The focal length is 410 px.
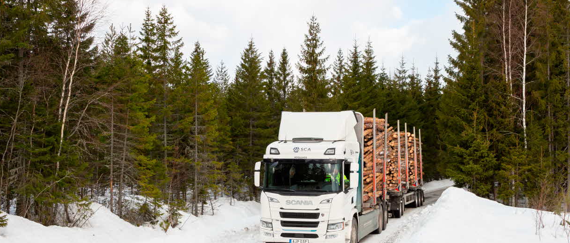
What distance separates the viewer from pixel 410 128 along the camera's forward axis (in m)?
42.5

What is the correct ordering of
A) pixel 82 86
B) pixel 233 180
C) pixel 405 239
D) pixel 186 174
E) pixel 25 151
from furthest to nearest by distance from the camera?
pixel 233 180 > pixel 186 174 > pixel 82 86 > pixel 25 151 > pixel 405 239

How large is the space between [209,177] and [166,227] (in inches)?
433

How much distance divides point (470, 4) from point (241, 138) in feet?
67.2

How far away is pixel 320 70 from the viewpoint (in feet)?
110

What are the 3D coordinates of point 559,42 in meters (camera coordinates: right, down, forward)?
(18.19, -5.22, 25.29)

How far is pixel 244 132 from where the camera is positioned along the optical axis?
34.9 metres

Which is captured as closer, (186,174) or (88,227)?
(88,227)

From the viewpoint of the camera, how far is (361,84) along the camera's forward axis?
40158 mm

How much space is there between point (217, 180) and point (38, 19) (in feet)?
60.9

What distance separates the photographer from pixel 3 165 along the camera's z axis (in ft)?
48.4

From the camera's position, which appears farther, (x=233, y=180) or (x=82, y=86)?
(x=233, y=180)

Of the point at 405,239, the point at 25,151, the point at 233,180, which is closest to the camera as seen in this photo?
the point at 405,239

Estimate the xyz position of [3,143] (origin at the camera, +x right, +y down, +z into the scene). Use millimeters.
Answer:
(-9396, 767, 15296)

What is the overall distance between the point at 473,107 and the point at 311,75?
1393 centimetres

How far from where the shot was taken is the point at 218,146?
32431mm

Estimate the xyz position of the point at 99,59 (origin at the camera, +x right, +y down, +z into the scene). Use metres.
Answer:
(-7.11, -2.42, 17.17)

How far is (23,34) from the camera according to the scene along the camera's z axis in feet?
47.1

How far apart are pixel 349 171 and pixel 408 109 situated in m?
34.4

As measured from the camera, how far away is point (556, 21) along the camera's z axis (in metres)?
25.8

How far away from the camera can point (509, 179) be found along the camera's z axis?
22069mm

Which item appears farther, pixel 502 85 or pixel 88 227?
pixel 502 85

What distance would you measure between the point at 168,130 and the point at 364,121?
1658 cm
